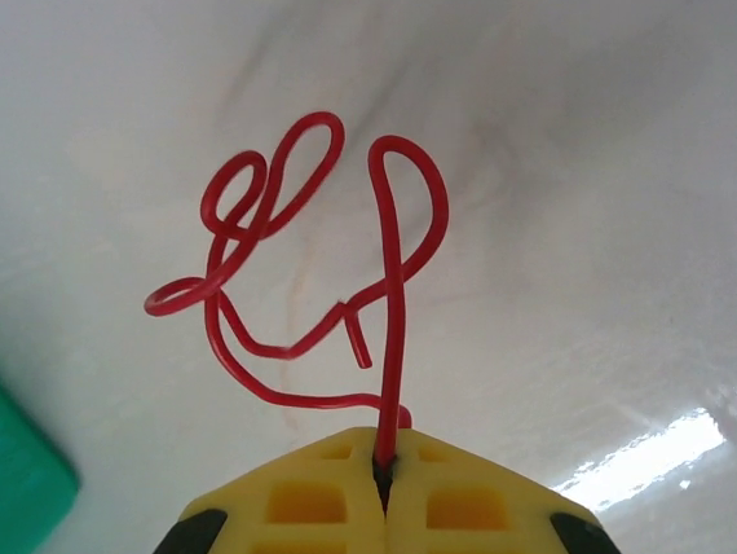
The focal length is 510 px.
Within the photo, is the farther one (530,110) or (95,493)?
(95,493)

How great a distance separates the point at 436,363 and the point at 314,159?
0.07 m

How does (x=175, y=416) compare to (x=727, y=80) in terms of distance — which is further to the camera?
(x=175, y=416)

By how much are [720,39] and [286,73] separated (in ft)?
0.34

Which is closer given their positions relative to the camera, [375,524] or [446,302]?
[375,524]

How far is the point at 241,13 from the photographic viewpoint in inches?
5.54

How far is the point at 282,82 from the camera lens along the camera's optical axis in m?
0.14

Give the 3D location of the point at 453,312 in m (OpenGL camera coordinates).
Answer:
(0.024, -0.010, -0.142)

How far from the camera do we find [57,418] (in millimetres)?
247

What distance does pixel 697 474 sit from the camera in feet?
0.42

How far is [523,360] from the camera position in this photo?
0.14m

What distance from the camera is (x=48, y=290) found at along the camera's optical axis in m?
0.22

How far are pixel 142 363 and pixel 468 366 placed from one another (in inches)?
5.31

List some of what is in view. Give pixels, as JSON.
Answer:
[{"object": "red cable", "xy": [269, 229]}]

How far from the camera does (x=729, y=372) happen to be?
0.382 ft

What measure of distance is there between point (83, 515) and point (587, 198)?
28.6 centimetres

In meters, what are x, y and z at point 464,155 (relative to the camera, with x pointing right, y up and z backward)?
(0.024, 0.030, -0.127)

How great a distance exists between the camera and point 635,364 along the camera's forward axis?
0.411 ft
